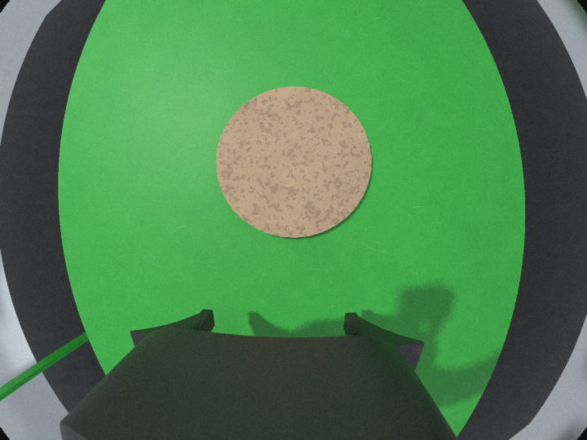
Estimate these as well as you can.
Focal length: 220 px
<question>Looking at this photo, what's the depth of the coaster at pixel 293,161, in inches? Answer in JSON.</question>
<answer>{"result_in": 5.5}</answer>
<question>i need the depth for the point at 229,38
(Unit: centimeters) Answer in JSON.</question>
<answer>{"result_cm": 13.7}</answer>
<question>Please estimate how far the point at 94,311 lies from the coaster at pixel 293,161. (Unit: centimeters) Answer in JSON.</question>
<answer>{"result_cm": 25.8}</answer>
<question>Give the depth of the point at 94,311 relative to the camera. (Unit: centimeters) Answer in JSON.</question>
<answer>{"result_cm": 16.1}</answer>
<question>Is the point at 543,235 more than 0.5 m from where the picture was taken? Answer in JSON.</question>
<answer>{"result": true}</answer>
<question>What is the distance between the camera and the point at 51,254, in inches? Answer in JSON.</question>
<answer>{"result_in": 42.2}</answer>
